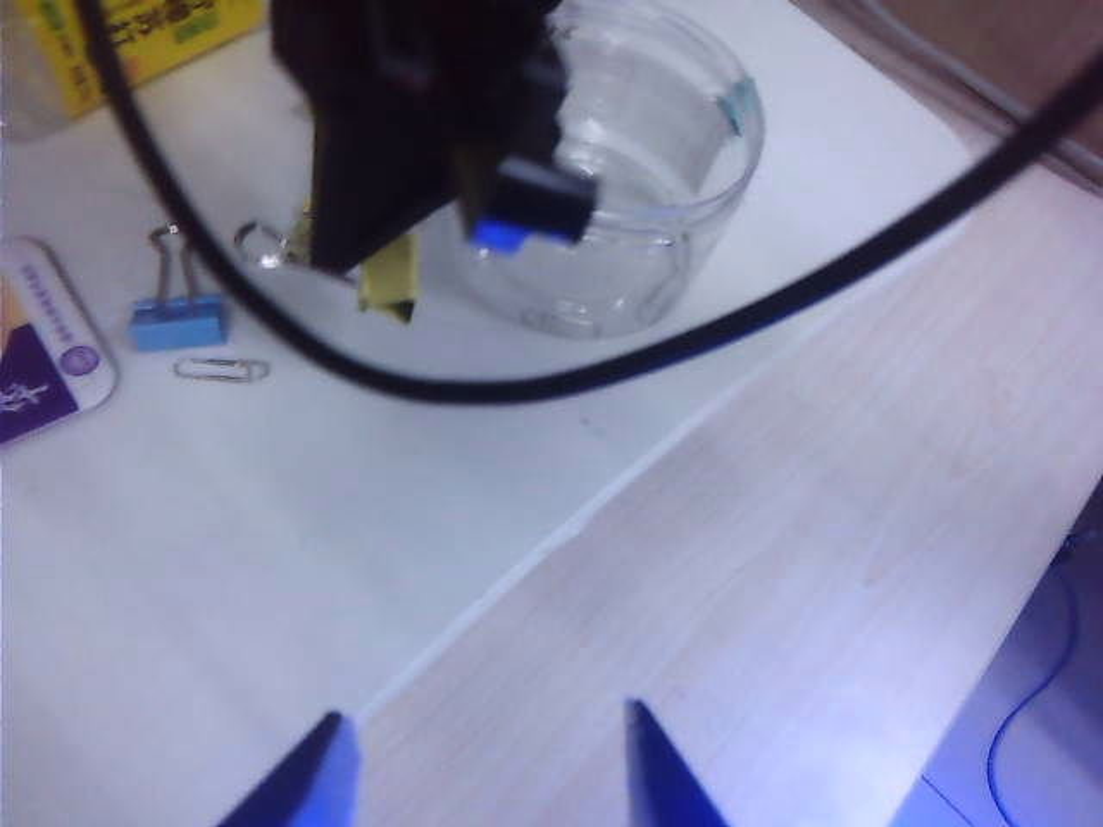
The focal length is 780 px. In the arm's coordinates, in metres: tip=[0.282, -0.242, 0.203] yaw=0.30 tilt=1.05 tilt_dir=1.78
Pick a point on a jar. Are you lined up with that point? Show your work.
Jar: at (673, 173)
Going straight down, the gripper lands at: (444, 813)
Error right in the picture ≈ 0.071 m
Error up in the picture ≈ 0.244 m
Picture right, in the arm's axes = (cos(yaw), sin(yaw)) = (cos(0.30), sin(0.30)) = (0.955, 0.296)
Picture up, in the arm's axes = (-sin(yaw), cos(yaw)) = (-0.296, 0.955)
Move = error right × picture right + error up × picture up = 0.071 × (0.955, 0.296) + 0.244 × (-0.296, 0.955) = (-0.004, 0.254) m
Target = tip + move = (0.282, -0.242) + (-0.004, 0.254) = (0.278, 0.012) m
Distance to move = √((-0.004)² + 0.254²) = 0.254 m
Lined up (within 0.02 m)? 0.254 ≥ 0.02, so no
